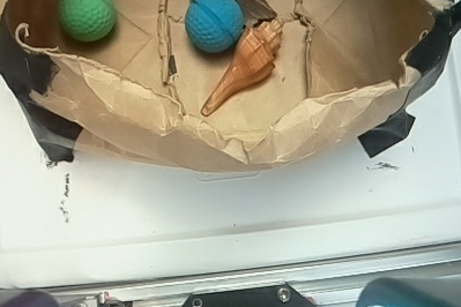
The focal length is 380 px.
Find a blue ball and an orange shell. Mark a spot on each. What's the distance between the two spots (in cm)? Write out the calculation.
Blue ball: at (215, 23), depth ~ 25.1 cm
Orange shell: at (246, 67), depth ~ 26.9 cm
Difference across the image ~ 3.3 cm
Depth difference = 26.9 - 25.1 = 1.8 cm
Distance = sqrt(difference across the image**2 + depth difference**2) = sqrt(3.3**2 + 1.8**2) = 3.8 cm
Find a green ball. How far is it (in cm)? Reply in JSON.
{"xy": [87, 10], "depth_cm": 25.3}
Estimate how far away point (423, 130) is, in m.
0.28
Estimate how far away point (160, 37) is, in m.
0.28
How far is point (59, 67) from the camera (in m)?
0.17
